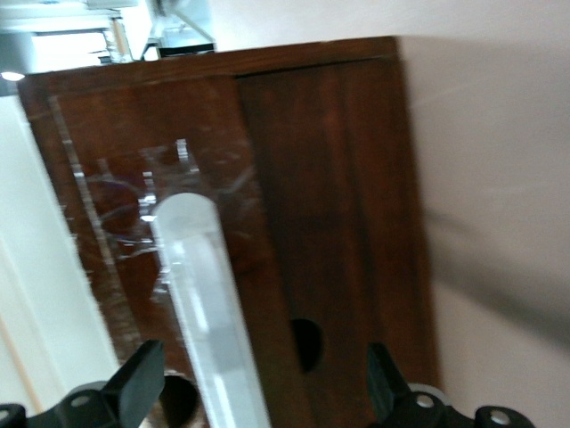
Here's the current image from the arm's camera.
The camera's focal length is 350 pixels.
Operator: Is the gripper lined up with the white bar handle to within 0.01 metres?
Robot: No.
